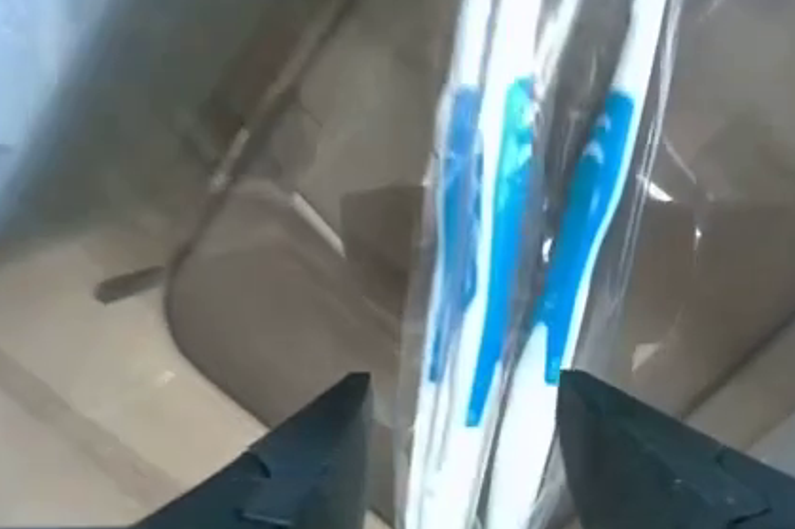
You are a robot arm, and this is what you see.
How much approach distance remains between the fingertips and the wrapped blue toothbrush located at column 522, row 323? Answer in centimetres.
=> Around 1.9 centimetres forward.
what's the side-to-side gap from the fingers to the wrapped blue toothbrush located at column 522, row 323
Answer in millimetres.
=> Best guess: 10 millimetres right.
